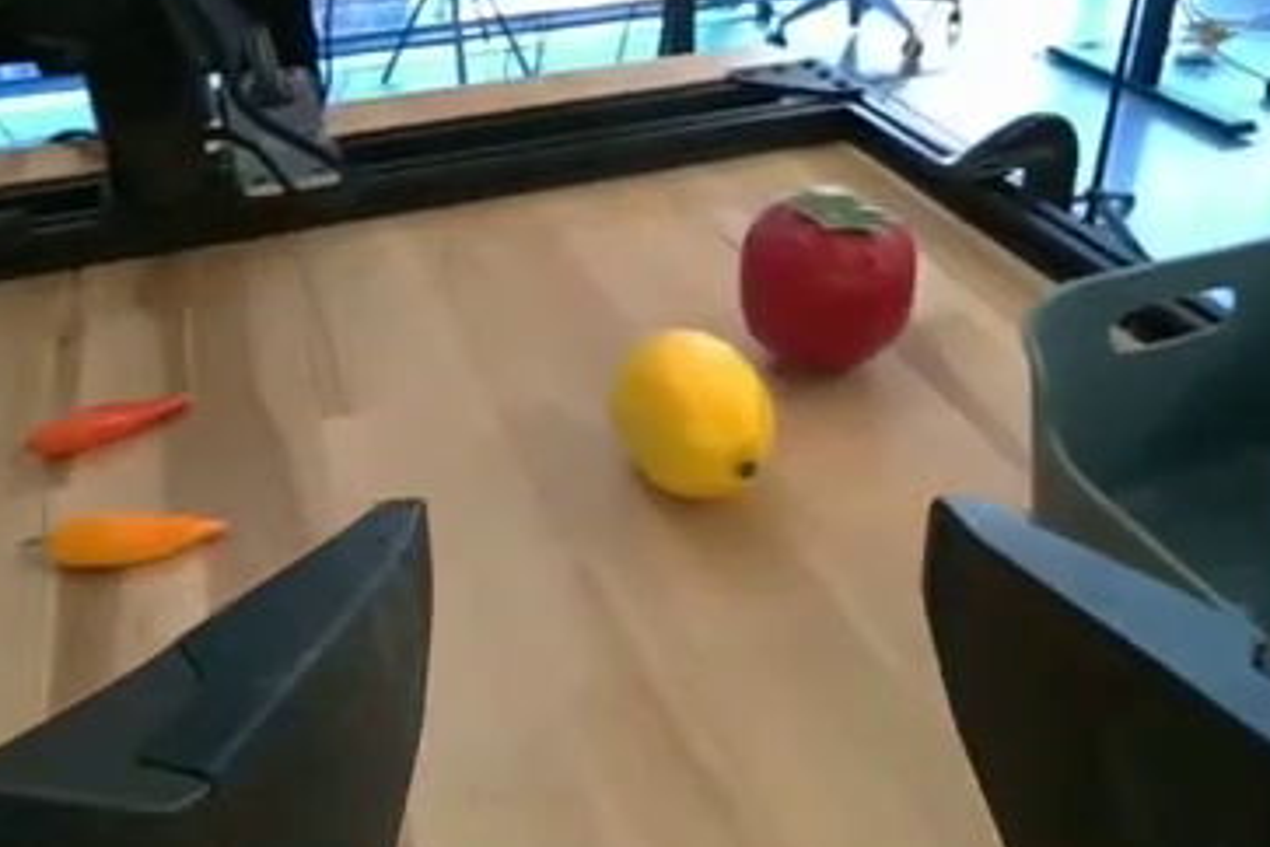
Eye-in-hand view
Please compute the straight-line distance between the lemon near (694, 407) and the orange pepper near (110, 540).
A: 19 cm
B: 9 cm

A

Planning a pinch grasp on the lemon near (694, 407): how wide is it?
A: 6 cm
B: 3 cm

A

Quick one: depth of the lemon near (694, 407)?
A: 78 cm
B: 36 cm

B

